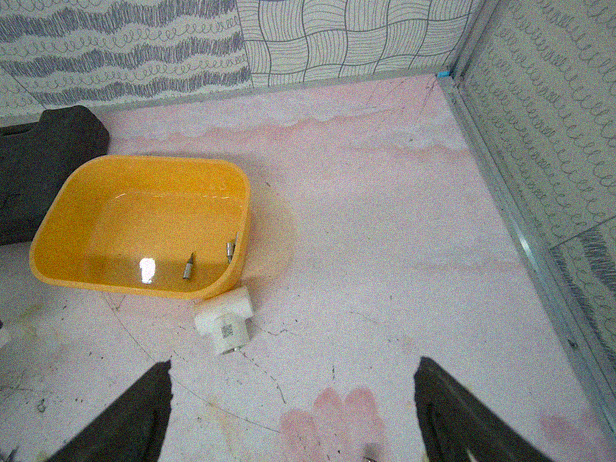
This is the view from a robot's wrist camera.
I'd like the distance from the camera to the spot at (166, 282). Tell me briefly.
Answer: It's roughly 31.9 cm from the lens.
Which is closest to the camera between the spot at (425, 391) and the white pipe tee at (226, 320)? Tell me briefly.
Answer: The spot at (425, 391) is in front.
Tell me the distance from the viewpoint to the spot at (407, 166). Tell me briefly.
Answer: It's about 39.5 cm away.
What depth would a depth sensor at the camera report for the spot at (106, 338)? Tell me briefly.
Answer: 29.5 cm or so.
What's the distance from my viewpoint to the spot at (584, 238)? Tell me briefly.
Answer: That's 34.3 cm.
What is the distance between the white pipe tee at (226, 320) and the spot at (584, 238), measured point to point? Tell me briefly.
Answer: About 43.8 cm.
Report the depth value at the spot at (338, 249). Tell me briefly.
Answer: The spot at (338, 249) sits about 34.1 cm away.
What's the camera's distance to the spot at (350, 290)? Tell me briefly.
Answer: Its depth is about 32.1 cm.
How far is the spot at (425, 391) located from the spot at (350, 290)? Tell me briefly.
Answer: Estimated: 23.3 cm.
